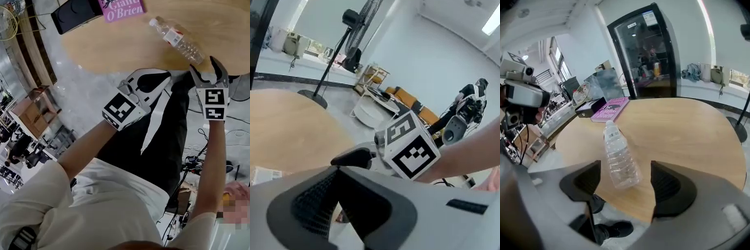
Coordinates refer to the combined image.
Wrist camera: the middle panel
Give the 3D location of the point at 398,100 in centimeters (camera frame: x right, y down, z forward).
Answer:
(58.9, -58.6, 310.5)

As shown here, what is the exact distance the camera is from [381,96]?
68.04 inches

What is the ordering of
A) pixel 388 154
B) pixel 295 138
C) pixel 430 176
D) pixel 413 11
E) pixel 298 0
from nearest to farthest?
pixel 388 154 < pixel 430 176 < pixel 295 138 < pixel 298 0 < pixel 413 11

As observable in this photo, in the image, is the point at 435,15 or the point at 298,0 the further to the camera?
the point at 435,15

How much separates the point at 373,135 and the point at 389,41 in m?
2.350

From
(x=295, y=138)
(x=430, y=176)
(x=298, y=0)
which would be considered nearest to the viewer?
(x=430, y=176)

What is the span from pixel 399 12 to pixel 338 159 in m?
3.152

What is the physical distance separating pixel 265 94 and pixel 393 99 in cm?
279.8

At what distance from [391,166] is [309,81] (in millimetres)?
1877

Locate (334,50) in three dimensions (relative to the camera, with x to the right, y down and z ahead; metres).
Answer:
(-0.637, -1.274, 1.774)

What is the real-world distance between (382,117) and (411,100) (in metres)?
1.695

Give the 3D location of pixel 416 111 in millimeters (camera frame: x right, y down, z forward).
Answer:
(1080, -331, 3282)

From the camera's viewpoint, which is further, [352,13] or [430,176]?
[352,13]

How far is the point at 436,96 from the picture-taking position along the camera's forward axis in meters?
3.193

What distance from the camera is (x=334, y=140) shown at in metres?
0.453

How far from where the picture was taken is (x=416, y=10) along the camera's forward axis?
8.502 feet

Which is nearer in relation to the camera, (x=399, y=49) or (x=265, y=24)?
(x=265, y=24)

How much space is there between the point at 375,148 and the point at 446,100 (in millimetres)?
3485

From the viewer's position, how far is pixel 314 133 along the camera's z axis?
0.405m

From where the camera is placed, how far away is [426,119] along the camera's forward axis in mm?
3180

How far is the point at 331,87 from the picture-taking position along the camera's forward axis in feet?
6.948

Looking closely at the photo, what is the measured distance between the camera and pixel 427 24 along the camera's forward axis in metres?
2.797

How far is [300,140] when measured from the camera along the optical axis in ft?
1.106
